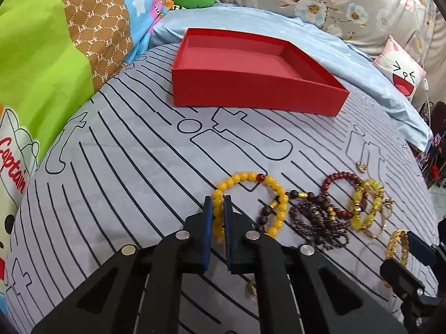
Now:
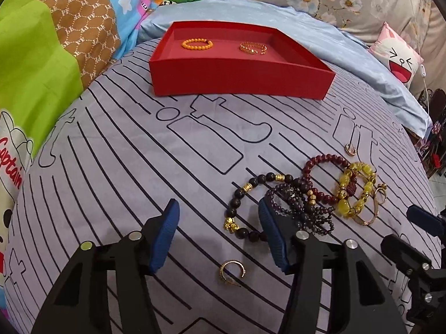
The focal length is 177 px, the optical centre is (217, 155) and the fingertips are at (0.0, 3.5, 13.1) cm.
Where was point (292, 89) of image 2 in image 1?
[308, 106]
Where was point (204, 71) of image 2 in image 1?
[227, 84]
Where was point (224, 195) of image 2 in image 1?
[252, 213]
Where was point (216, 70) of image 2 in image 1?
[239, 84]
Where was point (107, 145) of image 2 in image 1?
[125, 156]
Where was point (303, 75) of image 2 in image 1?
[319, 93]
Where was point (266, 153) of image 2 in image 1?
[288, 170]
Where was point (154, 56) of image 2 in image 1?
[175, 64]
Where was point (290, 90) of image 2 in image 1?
[306, 106]
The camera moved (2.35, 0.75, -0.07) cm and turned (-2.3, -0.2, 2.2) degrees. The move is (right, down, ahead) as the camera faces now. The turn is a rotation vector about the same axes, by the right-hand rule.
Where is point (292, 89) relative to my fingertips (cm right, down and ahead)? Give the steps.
Same point in image 1: (308, 106)
Lens distortion: too large to triangulate
Depth by eye ≈ 20.8 cm
Right of the camera ≈ 10.0 cm
Down from the camera ≈ -8.7 cm
From the fingertips = (right, down, depth) − fingertips = (10.0, -8.7, 20.8) − (0.0, 3.5, 13.1) = (10.0, -12.2, 7.7) cm
Between the fingers? no
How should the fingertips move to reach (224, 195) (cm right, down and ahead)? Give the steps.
Same point in image 1: (252, 213)
Lens distortion: small
With the camera's turn undone = (252, 213) rotated by (2.3, 0.2, -2.2) degrees = (254, 204)
Parallax in x = 254 − 224 = 30 px
Pixels from centre = 254 − 217 = 37 px
Depth = (focal length × move right − pixels from centre × move ahead) ÷ parallax = (177 × 2.35 − 37 × (-0.07)) ÷ 30 = (415.95 − (-2.59)) ÷ 30 = 418.54 ÷ 30 = 14.0 cm
Right of the camera = (x − centre x) × depth ÷ focal length = (224 − 217) × 14.0 ÷ 177 = 0.6 cm
Down from the camera = (y − centre y) × depth ÷ focal length = (195 − 155) × 14.0 ÷ 177 = 3.2 cm
From the fingertips = (right, down, depth) − fingertips = (0.6, 3.2, 14.0) − (0.0, 3.5, 13.1) = (0.6, -0.3, 0.9) cm
Between the fingers? maybe
